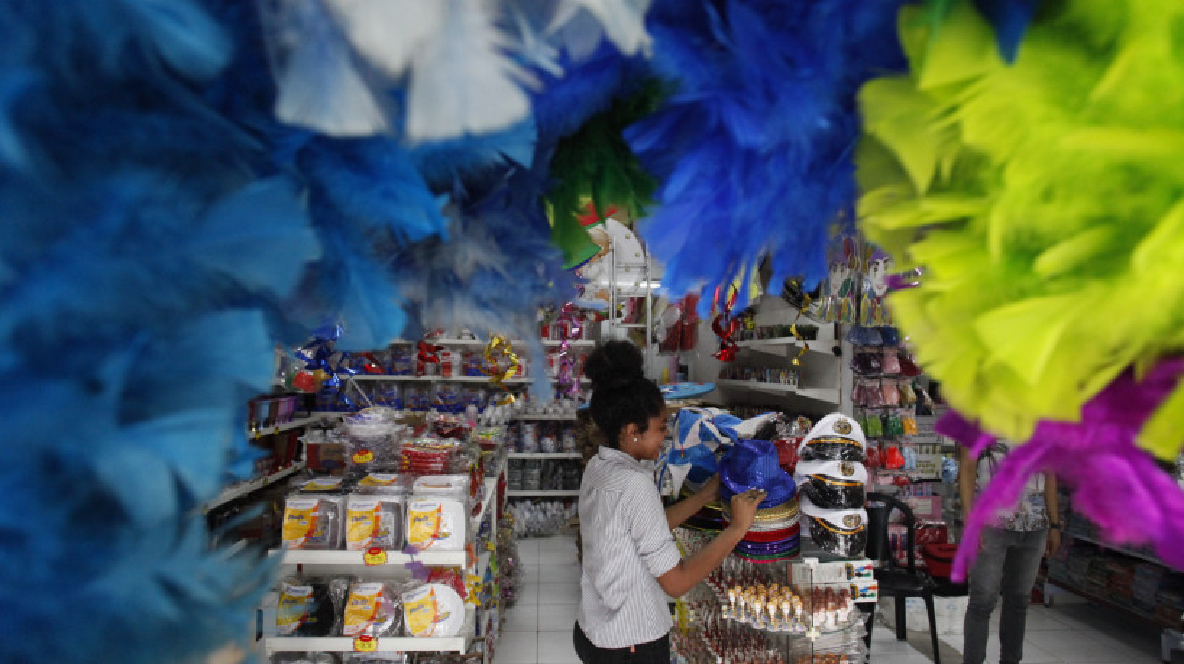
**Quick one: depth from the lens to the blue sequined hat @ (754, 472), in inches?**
Roughly 93.3 in.

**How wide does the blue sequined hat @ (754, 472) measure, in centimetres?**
Roughly 24.0 cm.

